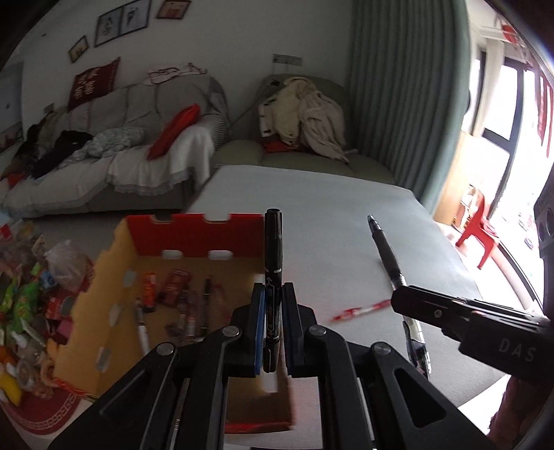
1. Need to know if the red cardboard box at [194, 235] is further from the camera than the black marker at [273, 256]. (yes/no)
yes
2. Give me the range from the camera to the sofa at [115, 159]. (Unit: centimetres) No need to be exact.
97
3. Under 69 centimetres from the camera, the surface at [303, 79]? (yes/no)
no
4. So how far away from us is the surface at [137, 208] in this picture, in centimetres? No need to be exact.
111
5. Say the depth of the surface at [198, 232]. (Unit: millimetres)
327
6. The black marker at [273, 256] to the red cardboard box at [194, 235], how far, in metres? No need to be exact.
0.26
